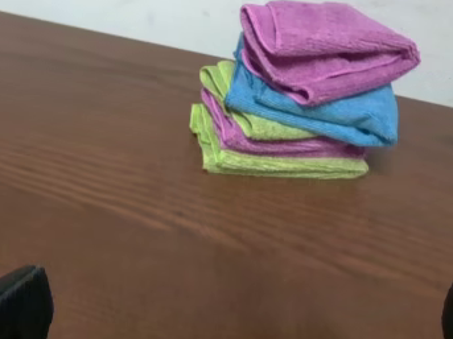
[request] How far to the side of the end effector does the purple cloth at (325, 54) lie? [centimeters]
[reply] Around 6.9cm to the right.
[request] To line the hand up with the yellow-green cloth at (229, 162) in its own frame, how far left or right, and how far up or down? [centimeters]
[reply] Shift 1.5cm to the left and 11.8cm down.
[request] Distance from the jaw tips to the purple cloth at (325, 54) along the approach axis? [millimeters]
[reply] 295mm from the fingertips.
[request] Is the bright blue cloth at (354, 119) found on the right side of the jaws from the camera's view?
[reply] Yep
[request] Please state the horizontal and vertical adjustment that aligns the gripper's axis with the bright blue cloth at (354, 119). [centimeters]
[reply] It's 9.4cm to the right and 7.4cm down.
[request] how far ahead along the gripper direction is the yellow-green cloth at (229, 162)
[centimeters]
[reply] About 26.9cm.
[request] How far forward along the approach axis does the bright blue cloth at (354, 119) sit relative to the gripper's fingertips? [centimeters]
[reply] That'd be 26.8cm.
